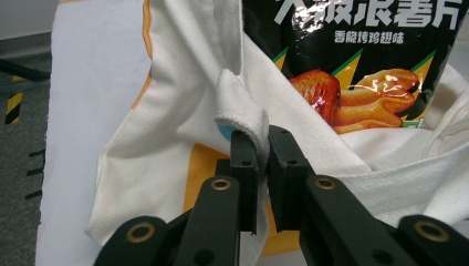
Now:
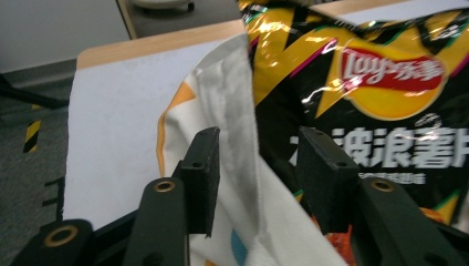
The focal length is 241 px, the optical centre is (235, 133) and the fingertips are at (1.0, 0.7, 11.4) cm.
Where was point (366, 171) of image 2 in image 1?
[349, 29]
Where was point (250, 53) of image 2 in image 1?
out of view
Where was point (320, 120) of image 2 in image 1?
out of view
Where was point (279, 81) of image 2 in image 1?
out of view
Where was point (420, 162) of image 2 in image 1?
[402, 20]
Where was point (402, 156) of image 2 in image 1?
[384, 14]
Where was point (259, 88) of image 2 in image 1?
out of view
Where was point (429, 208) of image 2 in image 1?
[407, 70]
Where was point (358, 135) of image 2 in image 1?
out of view
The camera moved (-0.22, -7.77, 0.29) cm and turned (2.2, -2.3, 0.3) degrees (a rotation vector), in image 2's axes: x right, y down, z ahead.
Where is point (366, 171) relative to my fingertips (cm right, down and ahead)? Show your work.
In image 1: (349, 29)
Lens distortion: small
Without the rotation = (349, 29) rotated by (-2.2, 2.3, -0.3) degrees = (359, 37)
Shift in y = 37 - 171 = -134 px
Pixels from centre = 37 - 133 = -96 px
Depth = (focal length * move down - pixels from centre * move ahead) / shift = (241 * (-7.77) - (-96) * 0.29) / (-134) = (-1872.57 - (-27.84)) / (-134) = -1844.73 / (-134) = 13.8 cm
Right of the camera ~ 7.7 cm
Down from the camera ~ 2.2 cm
Offset = (right, down, depth) - fingertips = (7.7, 2.2, 13.8) - (1.0, 0.7, 11.4) = (6.7, 1.5, 2.4) cm
Between the fingers? no
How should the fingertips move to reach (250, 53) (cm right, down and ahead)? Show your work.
In image 1: out of view, so can't triangulate
Depth by eye ~ 14.6 cm
Right of the camera = (x - centre x) * depth / focal length = (250 - 235) * 14.6 / 241 = 0.9 cm
Down from the camera = (y - centre y) * depth / focal length = (53 - 133) * 14.6 / 241 = -4.8 cm
Offset = (right, down, depth) - fingertips = (0.9, -4.8, 14.6) - (1.0, 0.7, 11.4) = (-0.1, -5.5, 3.2) cm
Between the fingers? no
